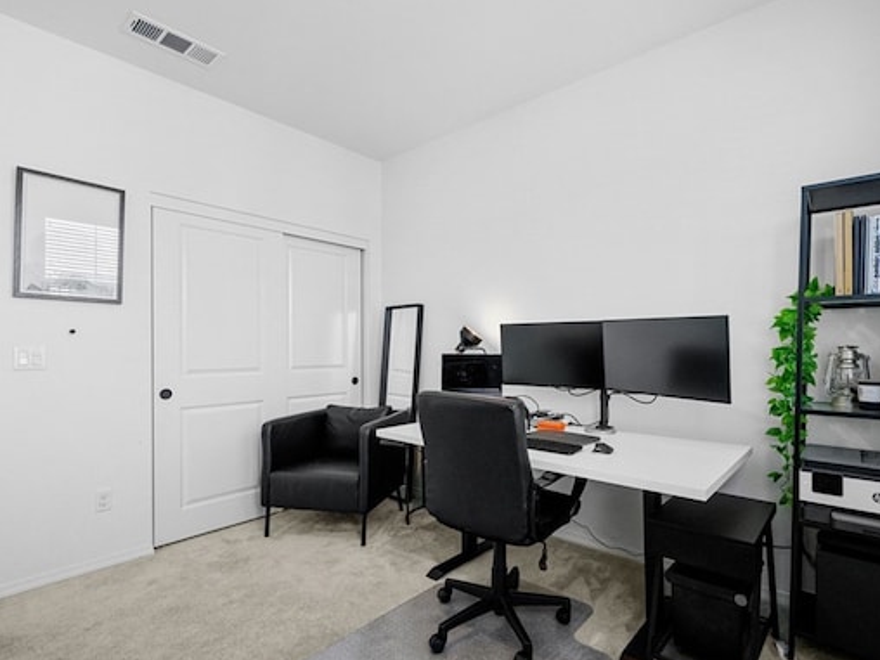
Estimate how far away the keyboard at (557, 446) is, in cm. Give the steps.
Edges: (526, 440), (580, 450)
Actual span ≈ 24.0 cm
Span in pixels = √((580 − 526)² + (450 − 440)²) = 55 px
Focal length ≈ 490 px
Distance = focal length × actual span / span in pixels = 490 × 24.0 / 55 = 213.8 cm
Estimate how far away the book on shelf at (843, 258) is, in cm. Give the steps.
Edges: (844, 210), (843, 295)
Actual span ≈ 32.3 cm
Span in pixels = √((844 − 843)² + (295 − 210)²) = 85 px
Distance = focal length × actual span / span in pixels = 490 × 32.3 / 85 = 186.2 cm
